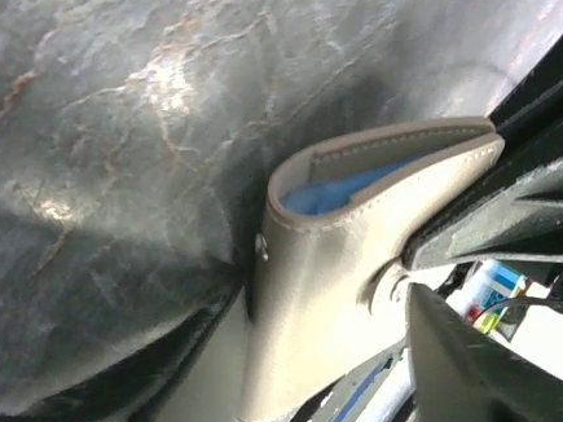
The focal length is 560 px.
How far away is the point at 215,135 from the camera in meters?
0.116

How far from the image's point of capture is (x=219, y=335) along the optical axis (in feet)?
0.357

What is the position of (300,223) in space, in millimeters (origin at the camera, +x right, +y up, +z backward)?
(4, -3, -121)

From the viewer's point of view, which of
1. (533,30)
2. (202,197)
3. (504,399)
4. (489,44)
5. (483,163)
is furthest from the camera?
(533,30)

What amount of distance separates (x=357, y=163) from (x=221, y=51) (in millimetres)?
45

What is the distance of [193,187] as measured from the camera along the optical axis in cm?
11.9

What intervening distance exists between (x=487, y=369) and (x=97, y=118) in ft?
0.235

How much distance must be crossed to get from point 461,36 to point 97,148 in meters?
0.153

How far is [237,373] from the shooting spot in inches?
5.21

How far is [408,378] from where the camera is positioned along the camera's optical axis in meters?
0.552

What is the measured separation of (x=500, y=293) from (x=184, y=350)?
80.5 cm

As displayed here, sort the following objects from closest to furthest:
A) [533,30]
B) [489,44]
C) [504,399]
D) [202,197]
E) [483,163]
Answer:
[504,399]
[202,197]
[483,163]
[489,44]
[533,30]

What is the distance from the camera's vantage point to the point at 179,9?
0.092 meters

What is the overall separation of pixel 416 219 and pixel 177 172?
65 millimetres

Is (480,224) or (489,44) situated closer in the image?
(480,224)

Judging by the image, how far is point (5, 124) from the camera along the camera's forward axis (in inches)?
3.10

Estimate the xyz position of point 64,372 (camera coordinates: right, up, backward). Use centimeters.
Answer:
(-4.3, -3.2, -11.6)

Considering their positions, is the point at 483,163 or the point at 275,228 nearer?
the point at 275,228

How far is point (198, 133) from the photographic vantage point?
112 millimetres

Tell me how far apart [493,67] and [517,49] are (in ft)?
0.091

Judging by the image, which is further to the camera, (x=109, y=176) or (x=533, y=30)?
(x=533, y=30)

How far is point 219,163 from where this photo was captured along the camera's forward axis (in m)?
0.122

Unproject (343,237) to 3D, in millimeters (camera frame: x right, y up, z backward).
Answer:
(15, -6, -129)
